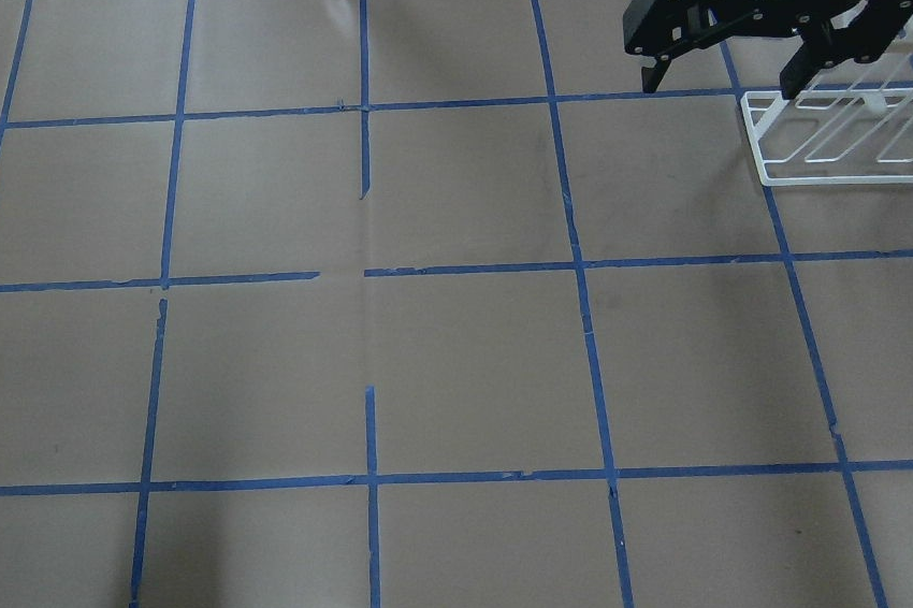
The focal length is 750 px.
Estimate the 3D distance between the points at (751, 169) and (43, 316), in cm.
86.5
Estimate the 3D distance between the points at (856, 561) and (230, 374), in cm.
65.8
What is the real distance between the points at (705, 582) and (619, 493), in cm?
11.0
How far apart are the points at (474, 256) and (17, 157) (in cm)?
60.6
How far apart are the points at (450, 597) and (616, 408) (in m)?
0.263
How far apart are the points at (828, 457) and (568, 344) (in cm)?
28.0
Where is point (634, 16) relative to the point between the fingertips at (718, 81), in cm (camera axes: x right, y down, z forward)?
-7.3, -2.9, -4.3
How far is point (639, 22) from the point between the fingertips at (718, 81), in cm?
9.9
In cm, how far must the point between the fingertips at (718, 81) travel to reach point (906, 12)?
11.1
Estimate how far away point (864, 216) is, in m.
0.876
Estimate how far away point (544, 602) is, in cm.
72.8
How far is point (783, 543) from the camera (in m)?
0.741
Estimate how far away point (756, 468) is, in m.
0.770
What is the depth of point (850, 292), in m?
0.839
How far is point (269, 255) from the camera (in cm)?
90.3
